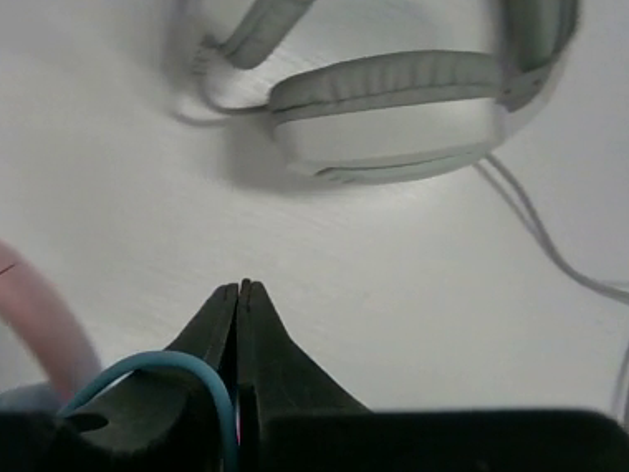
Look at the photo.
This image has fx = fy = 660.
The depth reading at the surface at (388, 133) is 281 mm.
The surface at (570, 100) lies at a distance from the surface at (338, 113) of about 195 mm.
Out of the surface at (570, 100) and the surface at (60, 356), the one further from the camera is the surface at (570, 100).
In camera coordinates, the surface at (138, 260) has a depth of 339 mm.
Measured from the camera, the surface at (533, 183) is 403 mm away.
